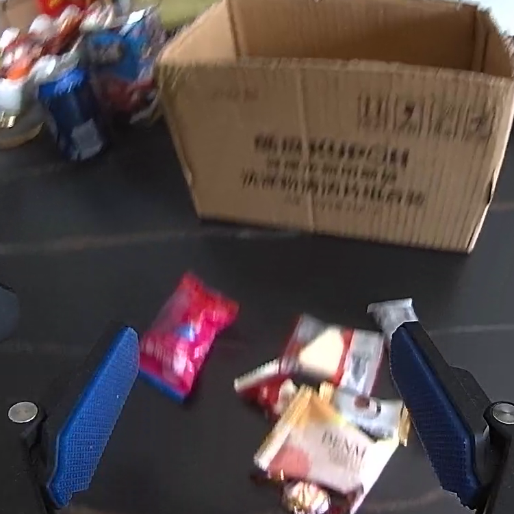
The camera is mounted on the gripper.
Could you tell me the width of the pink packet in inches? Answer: 1.7
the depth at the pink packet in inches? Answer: 10.0
